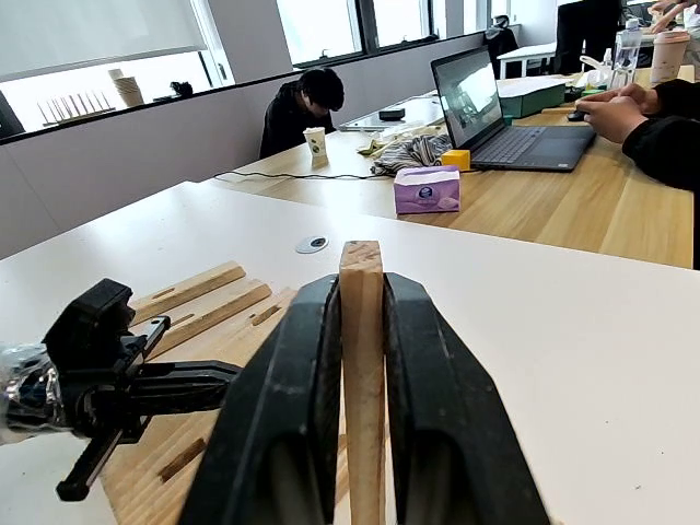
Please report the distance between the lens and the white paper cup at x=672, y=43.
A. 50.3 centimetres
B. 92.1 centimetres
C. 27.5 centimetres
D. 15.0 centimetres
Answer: B
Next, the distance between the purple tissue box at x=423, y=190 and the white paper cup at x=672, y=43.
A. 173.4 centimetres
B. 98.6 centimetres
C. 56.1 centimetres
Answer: B
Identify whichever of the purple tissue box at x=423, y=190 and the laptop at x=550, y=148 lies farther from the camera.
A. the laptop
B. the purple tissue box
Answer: A
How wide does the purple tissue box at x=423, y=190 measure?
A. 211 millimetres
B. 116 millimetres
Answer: B
